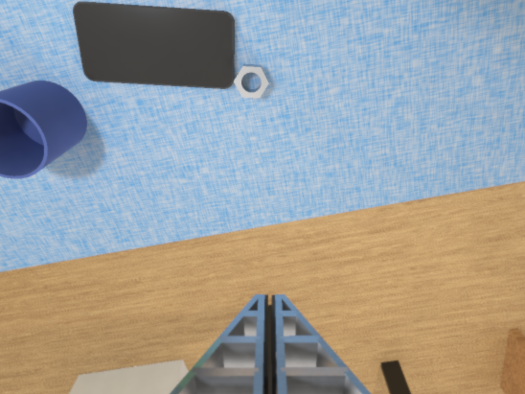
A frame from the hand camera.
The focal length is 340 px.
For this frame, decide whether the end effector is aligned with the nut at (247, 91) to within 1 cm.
Nope

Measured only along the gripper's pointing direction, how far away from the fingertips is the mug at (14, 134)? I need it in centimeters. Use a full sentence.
Ignoring sideways offset, the mug at (14, 134) is ahead of the fingertips along the gripper's pointing direction by 27.1 cm.

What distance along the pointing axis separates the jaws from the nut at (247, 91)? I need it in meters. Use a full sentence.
In the gripper's forward direction, the gap from the tips to the nut at (247, 91) measures 0.278 m.

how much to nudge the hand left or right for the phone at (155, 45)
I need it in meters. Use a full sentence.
The TCP must translate sideways to align with the phone at (155, 45), by 0.116 m left.

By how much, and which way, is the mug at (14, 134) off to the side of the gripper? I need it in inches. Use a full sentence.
The lateral shift required before the jaws line up with the mug at (14, 134) is 11.1 in left.

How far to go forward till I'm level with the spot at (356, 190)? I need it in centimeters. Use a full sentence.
For the fingertips to be even with the spot at (356, 190), the arm must advance 29.2 cm.

